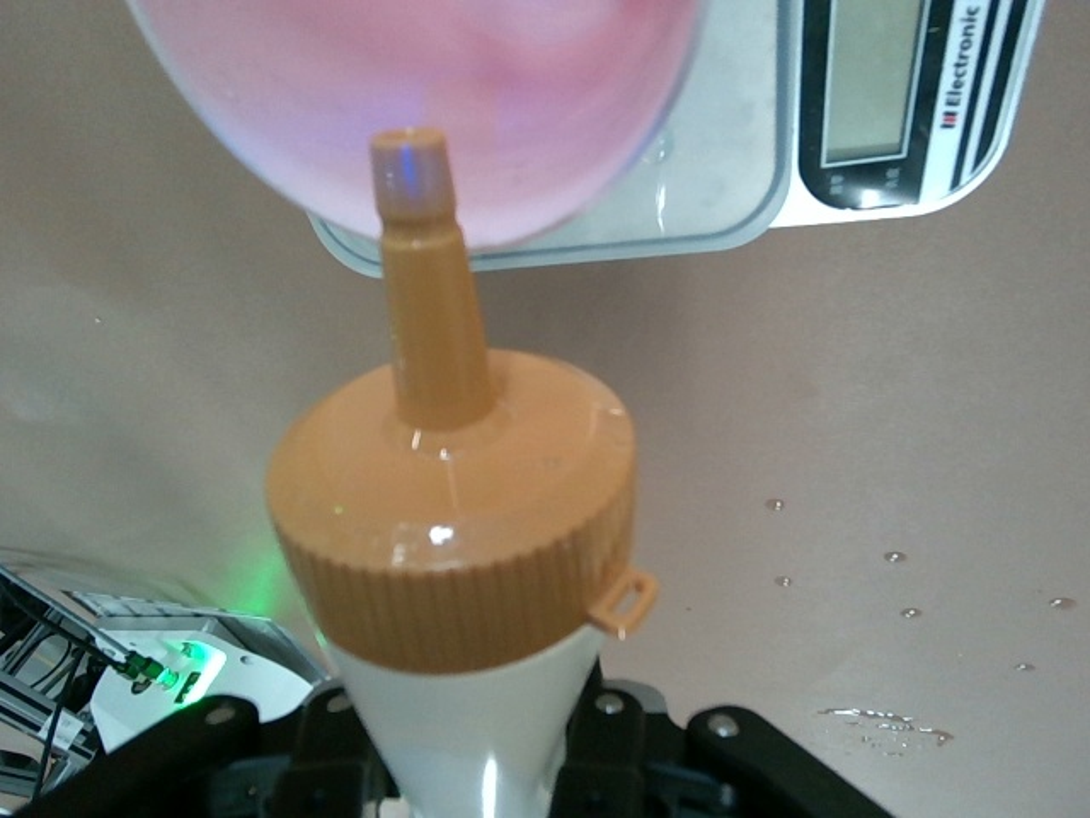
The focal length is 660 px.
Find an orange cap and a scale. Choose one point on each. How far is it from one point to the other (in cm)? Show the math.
Orange cap: at (452, 493), depth ≈ 7.6 cm
Scale: at (860, 109), depth ≈ 17.3 cm
Difference across the image ≈ 12.9 cm
Depth difference = 17.3 - 7.6 = 9.7 cm
Straight-line distance = √(difference across the image² + depth difference²) = √(12.9² + 9.7²) = 16.1 cm
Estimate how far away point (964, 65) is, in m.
0.161
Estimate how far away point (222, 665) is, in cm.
57.2
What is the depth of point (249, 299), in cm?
29.3
